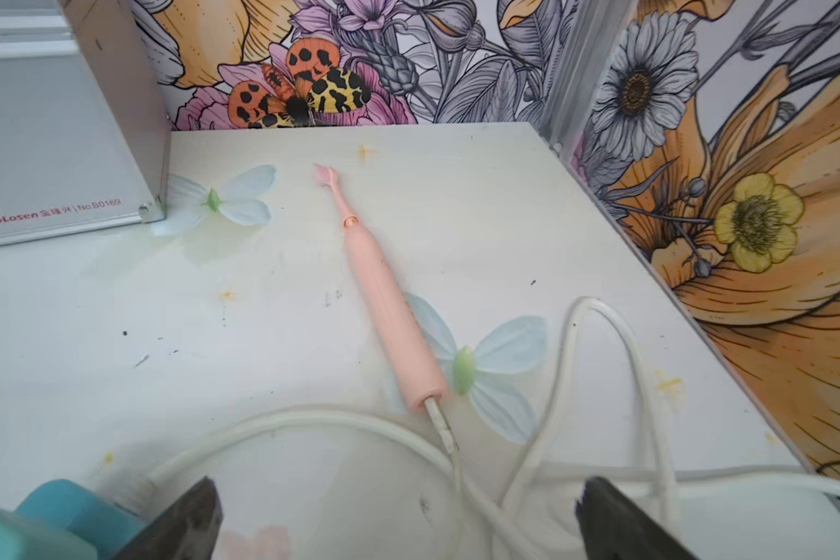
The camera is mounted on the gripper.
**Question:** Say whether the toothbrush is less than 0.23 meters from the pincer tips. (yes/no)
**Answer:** yes

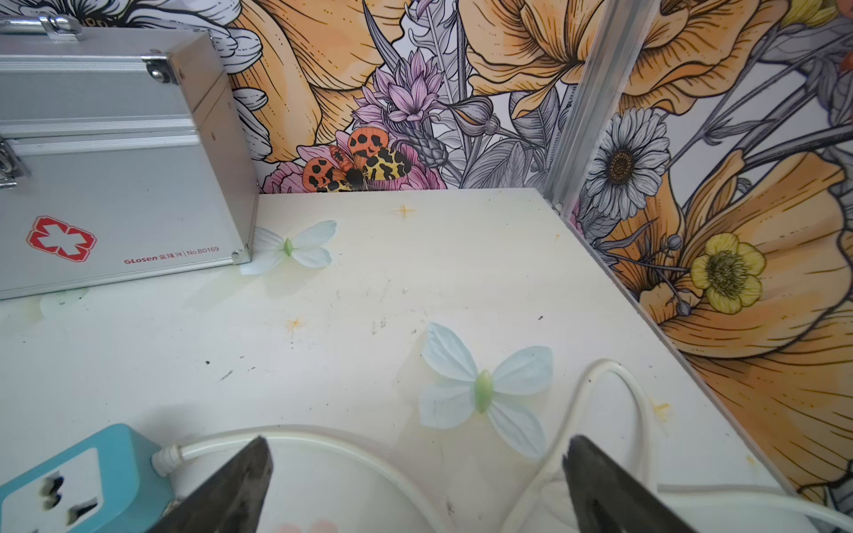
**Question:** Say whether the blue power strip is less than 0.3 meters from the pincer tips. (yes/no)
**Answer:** yes

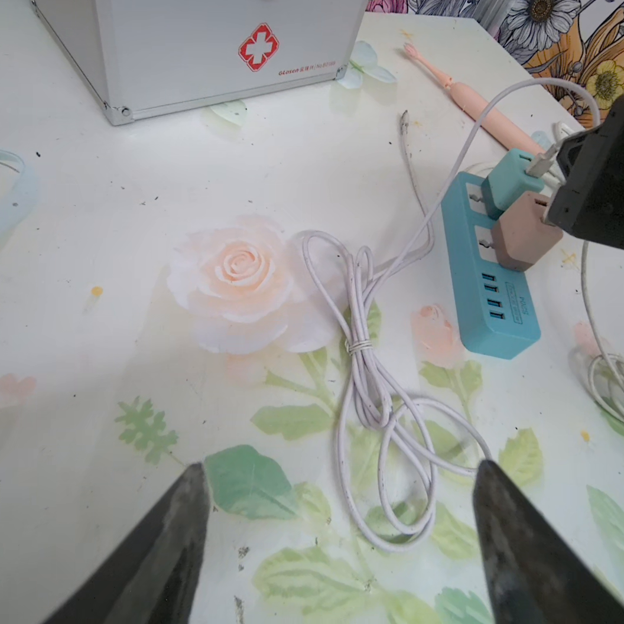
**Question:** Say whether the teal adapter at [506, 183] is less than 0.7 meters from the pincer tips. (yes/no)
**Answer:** yes

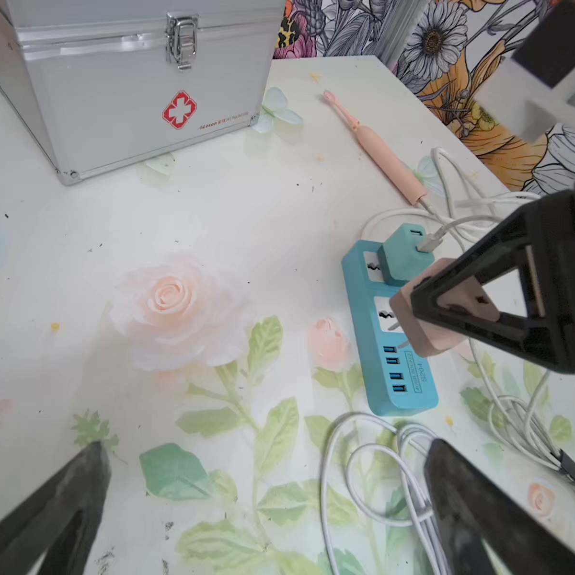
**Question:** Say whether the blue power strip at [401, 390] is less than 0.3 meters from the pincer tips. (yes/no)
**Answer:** yes

